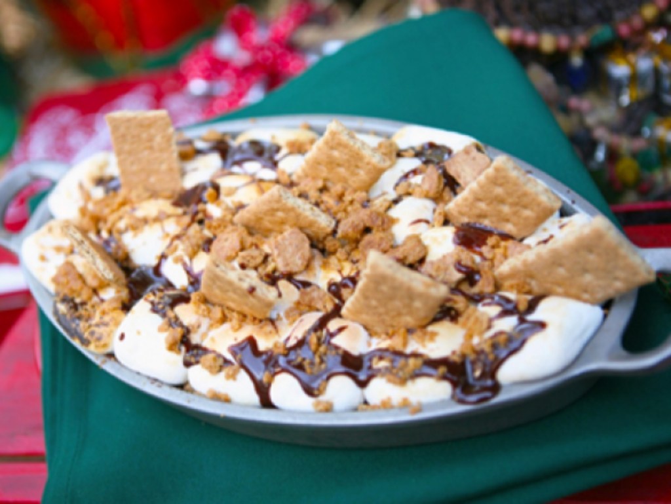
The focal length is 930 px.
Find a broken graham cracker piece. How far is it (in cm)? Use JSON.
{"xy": [580, 265], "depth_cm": 36.5}
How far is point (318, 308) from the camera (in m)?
0.407
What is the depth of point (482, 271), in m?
0.396
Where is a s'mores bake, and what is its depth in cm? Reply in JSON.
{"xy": [324, 266], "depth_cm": 42.2}
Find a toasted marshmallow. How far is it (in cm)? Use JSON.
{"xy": [553, 340], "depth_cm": 36.1}
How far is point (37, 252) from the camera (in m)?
0.462
